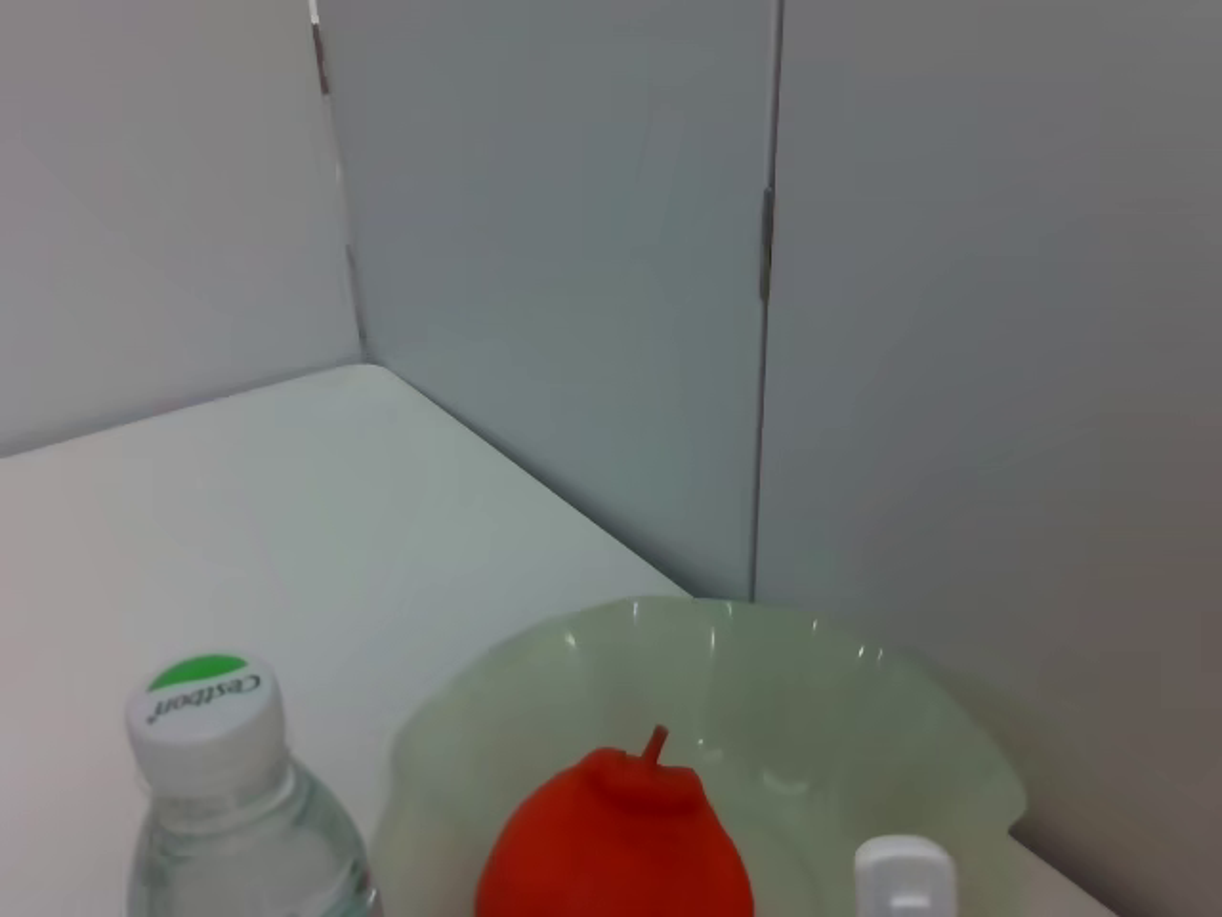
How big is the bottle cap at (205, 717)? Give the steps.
Real size ≈ 3.0 cm
Opposite edges: (191, 660), (223, 791)
Apparent size = √((223 - 191)² + (791 - 660)²) = 135 px
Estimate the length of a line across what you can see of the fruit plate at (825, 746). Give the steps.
Real size ≈ 21.0 cm
Opposite edges: (394, 757), (1003, 757)
Apparent size = 1003 - 394 = 609 px
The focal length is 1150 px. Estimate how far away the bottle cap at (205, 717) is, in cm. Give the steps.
Distance = focal length · real size / apparent size = 1150 · 3.0 / 135 = 25.6 cm
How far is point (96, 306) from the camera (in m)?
0.72
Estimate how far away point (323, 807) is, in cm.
27.8
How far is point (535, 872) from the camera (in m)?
0.35
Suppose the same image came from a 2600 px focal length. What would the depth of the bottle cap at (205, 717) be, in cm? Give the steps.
Distance = focal length · real size / apparent size = 2600 · 3.0 / 135 = 57.8 cm
